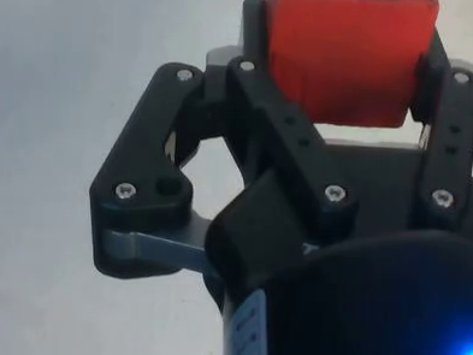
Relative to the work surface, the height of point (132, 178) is twenty-six centimetres.
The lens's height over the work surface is thirty-eight centimetres.
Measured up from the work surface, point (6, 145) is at zero centimetres.
